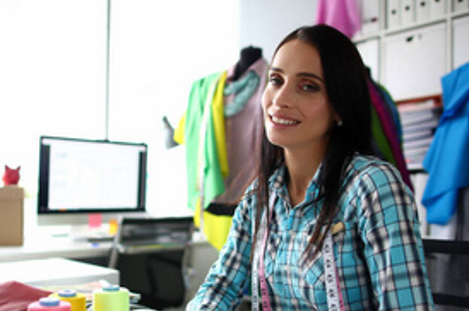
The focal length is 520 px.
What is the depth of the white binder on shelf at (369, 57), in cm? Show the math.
Edges: (375, 38), (377, 81)
True size ≈ 26.3 cm
Size in the image = √((377 - 375)² + (81 - 38)²) = 43 px
Depth = focal length · true size / size in the image = 520 · 26.3 / 43 = 318.0 cm
